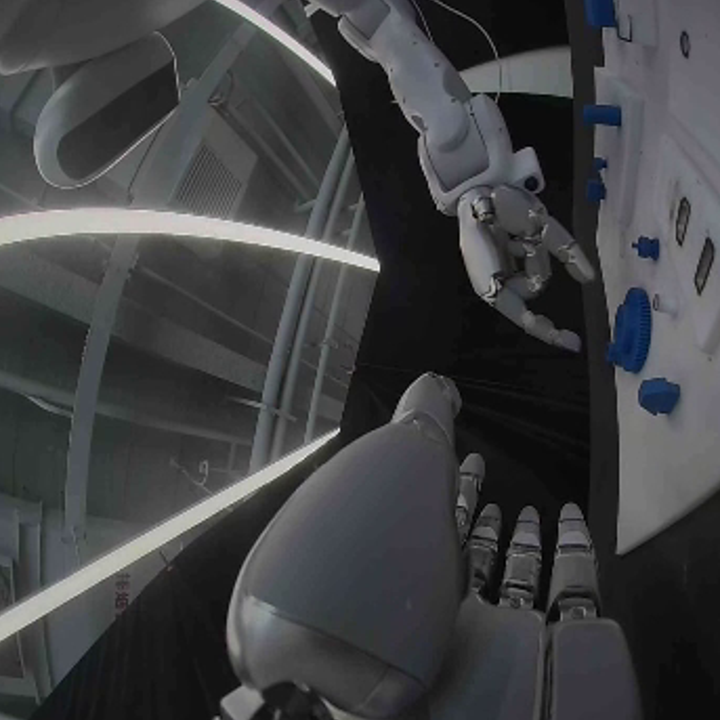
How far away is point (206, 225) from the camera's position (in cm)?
140.2

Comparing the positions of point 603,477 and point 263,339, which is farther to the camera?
point 263,339

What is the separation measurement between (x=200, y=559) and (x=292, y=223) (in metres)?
2.462

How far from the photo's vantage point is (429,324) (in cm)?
127.6

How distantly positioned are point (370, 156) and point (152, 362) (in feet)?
5.717

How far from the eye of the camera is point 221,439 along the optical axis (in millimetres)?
2129

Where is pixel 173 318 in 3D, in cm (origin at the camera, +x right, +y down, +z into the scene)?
(-134.0, -27.7, 185.6)

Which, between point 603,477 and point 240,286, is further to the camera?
point 240,286

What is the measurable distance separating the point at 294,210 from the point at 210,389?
5.055ft

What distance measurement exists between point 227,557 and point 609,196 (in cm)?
112.9

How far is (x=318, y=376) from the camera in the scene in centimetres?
248.1

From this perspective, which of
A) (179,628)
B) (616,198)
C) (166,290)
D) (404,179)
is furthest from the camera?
(166,290)

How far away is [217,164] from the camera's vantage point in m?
2.087

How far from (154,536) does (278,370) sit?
1315 mm

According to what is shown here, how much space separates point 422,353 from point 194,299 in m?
1.706

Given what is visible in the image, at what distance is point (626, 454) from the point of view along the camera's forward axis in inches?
5.93

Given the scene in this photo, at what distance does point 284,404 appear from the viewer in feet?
7.259

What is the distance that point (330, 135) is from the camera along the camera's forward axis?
9.560 ft

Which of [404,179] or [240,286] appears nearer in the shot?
[404,179]

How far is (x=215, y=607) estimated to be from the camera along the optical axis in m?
0.649

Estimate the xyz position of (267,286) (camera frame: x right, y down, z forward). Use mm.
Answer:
(-795, -515, 2427)

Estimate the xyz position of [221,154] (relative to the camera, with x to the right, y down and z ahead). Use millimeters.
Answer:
(-1178, -1403, 2108)

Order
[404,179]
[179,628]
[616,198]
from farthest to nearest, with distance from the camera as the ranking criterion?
[404,179] > [179,628] > [616,198]
